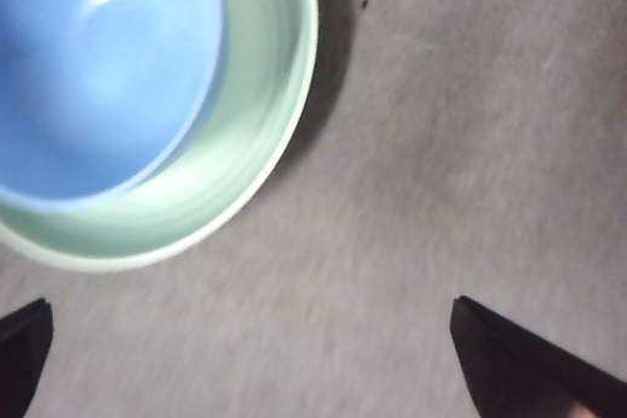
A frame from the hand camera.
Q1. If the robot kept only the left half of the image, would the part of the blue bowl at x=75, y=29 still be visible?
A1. Yes.

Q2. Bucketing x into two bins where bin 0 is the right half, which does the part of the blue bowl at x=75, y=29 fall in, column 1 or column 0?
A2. Column 1.

